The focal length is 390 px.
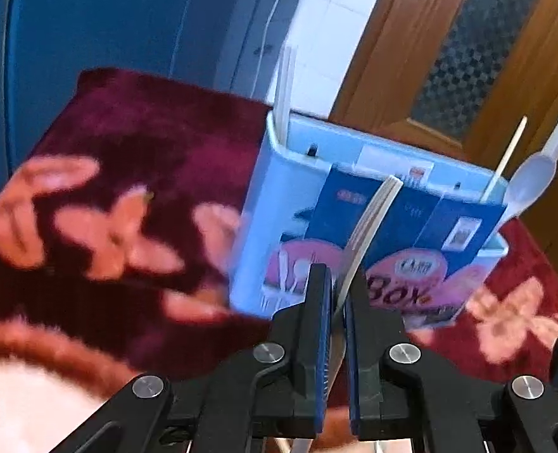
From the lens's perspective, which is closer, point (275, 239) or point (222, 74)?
point (275, 239)

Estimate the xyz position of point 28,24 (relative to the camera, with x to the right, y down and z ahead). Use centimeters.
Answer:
(-38.8, -27.3, 43.6)

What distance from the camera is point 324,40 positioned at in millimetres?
1433

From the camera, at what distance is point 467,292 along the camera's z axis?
27.1cm

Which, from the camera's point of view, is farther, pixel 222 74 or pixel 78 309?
pixel 222 74

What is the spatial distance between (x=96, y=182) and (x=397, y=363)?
0.288m

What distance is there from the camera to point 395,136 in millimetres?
1510

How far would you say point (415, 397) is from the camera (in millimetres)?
69

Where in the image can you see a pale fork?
(363, 240)

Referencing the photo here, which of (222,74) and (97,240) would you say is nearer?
(97,240)

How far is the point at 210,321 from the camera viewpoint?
240 millimetres

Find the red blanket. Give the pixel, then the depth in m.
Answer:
(109,184), 0.301 m

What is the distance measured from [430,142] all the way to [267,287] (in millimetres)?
1425

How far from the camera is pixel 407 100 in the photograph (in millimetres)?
1417

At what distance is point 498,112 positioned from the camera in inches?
51.32

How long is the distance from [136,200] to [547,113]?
153.3 cm

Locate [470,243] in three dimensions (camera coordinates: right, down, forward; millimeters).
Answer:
(121, 13, 229)

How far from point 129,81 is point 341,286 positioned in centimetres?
43.0

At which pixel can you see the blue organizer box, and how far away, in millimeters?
[285, 221], 214 millimeters

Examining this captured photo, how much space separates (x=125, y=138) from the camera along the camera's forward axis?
0.350 metres
